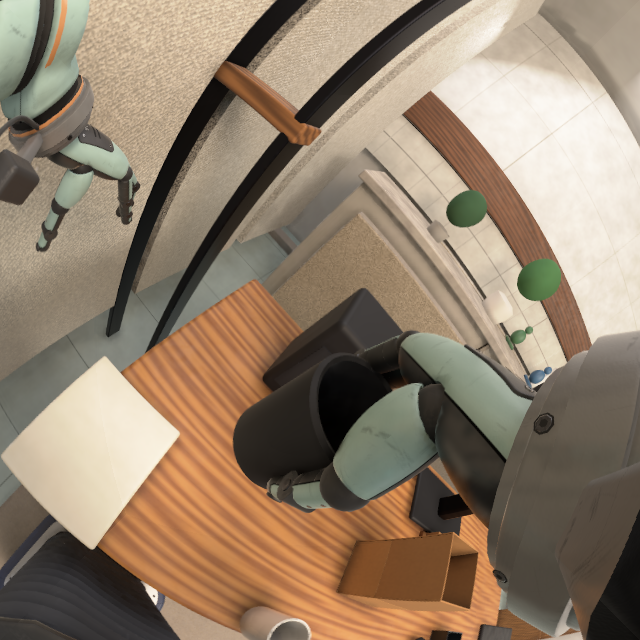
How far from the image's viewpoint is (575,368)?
3.8 cm

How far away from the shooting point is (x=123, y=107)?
0.948 feet

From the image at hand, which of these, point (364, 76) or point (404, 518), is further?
point (404, 518)

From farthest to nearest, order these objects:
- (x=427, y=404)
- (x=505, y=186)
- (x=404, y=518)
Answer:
(x=505, y=186), (x=404, y=518), (x=427, y=404)

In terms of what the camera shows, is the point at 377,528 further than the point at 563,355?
No

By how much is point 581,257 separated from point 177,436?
2.465m

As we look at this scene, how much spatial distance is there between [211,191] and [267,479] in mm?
859

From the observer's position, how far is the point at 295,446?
104 mm

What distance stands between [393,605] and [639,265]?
270.1 cm

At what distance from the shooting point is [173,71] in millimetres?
298

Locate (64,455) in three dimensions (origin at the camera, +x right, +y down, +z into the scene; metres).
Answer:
(-0.311, 0.165, 0.223)

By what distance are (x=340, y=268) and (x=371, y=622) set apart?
1358mm

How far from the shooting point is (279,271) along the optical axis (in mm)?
1624

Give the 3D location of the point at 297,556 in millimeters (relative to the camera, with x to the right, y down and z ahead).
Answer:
(-37, 392, 362)

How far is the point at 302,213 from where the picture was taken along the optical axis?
2.299m

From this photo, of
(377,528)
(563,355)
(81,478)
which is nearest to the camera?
(81,478)

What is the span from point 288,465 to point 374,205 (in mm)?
1326

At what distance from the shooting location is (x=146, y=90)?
0.294 m

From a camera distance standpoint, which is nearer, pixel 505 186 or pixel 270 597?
pixel 270 597

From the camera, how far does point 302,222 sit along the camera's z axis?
7.670 feet

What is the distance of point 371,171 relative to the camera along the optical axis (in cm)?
121.7

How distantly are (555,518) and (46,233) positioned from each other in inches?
12.10

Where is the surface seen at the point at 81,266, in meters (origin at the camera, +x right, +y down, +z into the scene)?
(-0.578, -0.130, 0.520)
